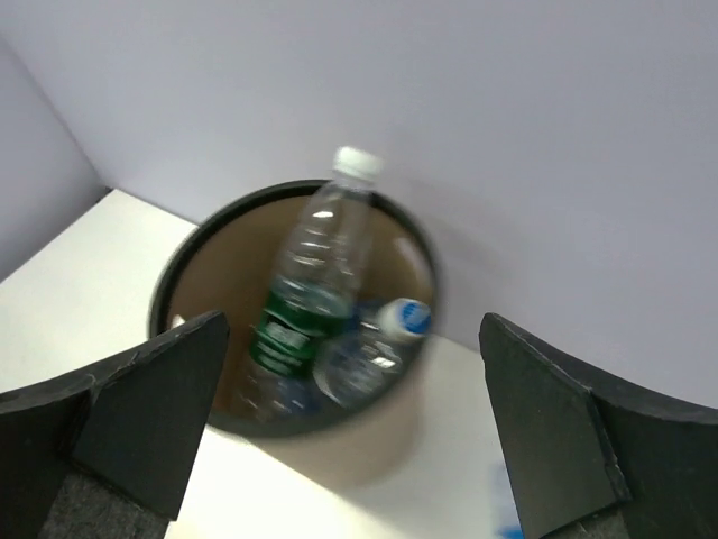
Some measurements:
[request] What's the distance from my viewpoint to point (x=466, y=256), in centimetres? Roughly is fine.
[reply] Roughly 40 centimetres from the viewpoint.
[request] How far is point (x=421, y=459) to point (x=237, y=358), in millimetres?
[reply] About 220 millimetres.
